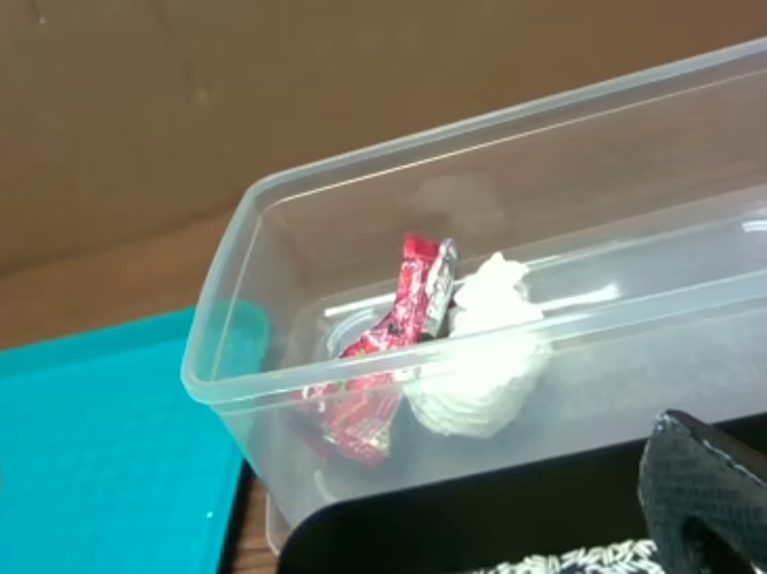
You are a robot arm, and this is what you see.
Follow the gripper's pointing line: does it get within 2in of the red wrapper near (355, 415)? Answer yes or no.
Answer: No
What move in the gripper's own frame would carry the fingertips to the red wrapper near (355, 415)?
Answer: Right 0.6in, down 4.2in and forward 4.8in
